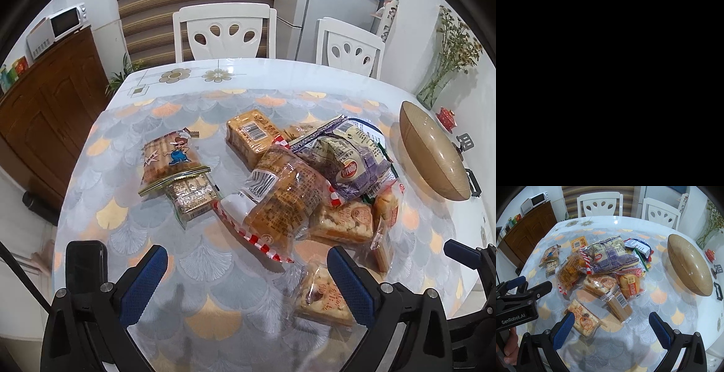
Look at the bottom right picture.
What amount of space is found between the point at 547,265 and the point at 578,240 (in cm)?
13.7

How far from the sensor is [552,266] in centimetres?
23.6

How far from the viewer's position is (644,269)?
0.204 m

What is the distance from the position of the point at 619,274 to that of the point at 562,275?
0.140 metres

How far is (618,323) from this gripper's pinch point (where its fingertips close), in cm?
7.9

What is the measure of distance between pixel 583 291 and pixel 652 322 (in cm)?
17.8

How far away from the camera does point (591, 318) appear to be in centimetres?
16.3

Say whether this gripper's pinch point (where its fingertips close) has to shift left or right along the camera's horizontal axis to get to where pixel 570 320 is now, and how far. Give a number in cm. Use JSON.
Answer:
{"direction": "left", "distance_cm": 5.0}

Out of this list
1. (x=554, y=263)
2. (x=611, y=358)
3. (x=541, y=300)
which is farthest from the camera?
(x=554, y=263)

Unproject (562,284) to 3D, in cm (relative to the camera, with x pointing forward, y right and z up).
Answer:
(19.4, -12.0, 0.6)

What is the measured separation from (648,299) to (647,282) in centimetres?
4.8

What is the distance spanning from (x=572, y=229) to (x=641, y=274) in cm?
43.0

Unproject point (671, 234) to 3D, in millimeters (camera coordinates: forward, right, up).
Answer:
(227, 226, 195)

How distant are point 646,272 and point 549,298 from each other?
0.968 ft

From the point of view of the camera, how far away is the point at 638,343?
0.169 meters

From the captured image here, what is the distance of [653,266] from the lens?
0.253 m

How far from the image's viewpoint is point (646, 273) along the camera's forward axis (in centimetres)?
24.2

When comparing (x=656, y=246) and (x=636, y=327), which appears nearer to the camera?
(x=636, y=327)

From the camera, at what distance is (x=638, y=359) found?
0.150 meters

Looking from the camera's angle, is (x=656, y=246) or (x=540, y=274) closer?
(x=540, y=274)

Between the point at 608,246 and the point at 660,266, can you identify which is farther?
the point at 660,266

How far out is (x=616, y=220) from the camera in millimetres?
404

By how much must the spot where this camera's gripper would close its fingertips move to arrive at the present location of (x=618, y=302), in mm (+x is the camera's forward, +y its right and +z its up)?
(48, 15, 6)

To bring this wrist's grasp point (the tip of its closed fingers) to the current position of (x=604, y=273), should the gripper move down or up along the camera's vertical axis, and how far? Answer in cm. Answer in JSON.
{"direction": "up", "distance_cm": 6.8}

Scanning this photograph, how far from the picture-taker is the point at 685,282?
18.4 cm

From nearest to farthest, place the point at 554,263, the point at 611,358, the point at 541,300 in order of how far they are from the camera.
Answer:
the point at 611,358 → the point at 541,300 → the point at 554,263

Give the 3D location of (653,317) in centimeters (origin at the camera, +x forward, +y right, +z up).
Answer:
(9.2, 5.1, -3.7)
